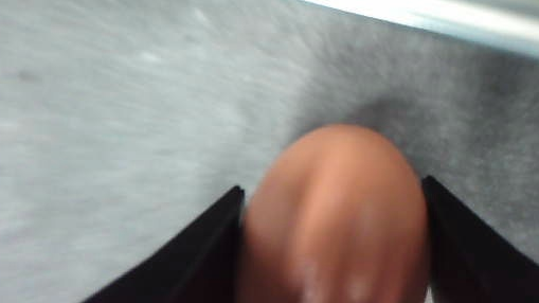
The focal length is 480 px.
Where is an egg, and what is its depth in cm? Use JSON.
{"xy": [335, 255], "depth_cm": 8.2}
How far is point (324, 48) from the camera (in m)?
0.145
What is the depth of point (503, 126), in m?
0.136
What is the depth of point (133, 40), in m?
0.153
